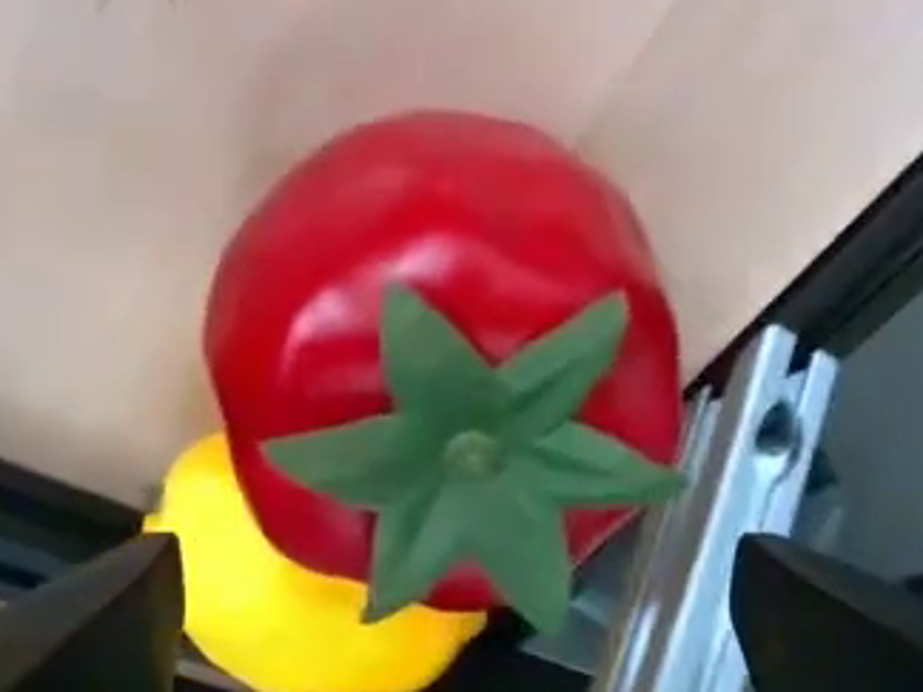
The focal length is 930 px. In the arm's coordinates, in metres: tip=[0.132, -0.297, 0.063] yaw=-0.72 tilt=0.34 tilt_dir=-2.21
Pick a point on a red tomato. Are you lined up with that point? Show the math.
Red tomato: pixel (437, 368)
Where the gripper would land: (464, 534)
Offset right in the picture ≈ -0.003 m
Offset up in the picture ≈ 0.020 m
Picture right, in the arm's axes = (cos(yaw), sin(yaw)) = (cos(-0.72), sin(-0.72)) = (0.752, -0.659)
Picture up, in the arm's axes = (-sin(yaw), cos(yaw)) = (0.659, 0.752)
Move = offset right * picture right + offset up * picture up = -0.003 * (0.752, -0.659) + 0.020 * (0.659, 0.752) = (0.011, 0.017) m
Goal = tip + move = (0.132, -0.297) + (0.011, 0.017) = (0.143, -0.280) m
Length of the move = sqrt(0.011^2 + 0.017^2) = 0.02025 m
Lined up (within 0.02 m)? 0.02025 >= 0.02, so no
